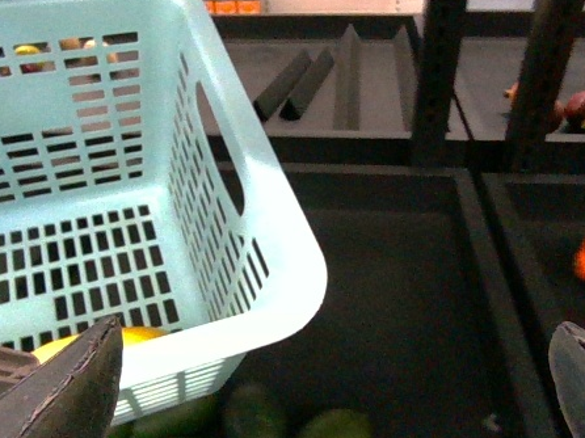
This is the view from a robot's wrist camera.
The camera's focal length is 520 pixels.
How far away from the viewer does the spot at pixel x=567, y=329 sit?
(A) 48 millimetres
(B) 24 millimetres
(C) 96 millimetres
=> (C)
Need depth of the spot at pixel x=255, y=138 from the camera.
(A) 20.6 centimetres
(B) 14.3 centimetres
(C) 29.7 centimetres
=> (C)
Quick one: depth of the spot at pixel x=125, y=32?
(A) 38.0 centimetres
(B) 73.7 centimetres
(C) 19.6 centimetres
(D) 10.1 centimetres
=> (A)
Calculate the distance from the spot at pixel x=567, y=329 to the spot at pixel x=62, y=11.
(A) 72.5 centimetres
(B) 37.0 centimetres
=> (B)
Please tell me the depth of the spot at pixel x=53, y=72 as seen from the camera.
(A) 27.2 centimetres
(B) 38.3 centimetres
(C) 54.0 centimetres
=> (B)
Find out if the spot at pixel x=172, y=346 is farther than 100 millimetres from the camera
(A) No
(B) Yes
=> (B)
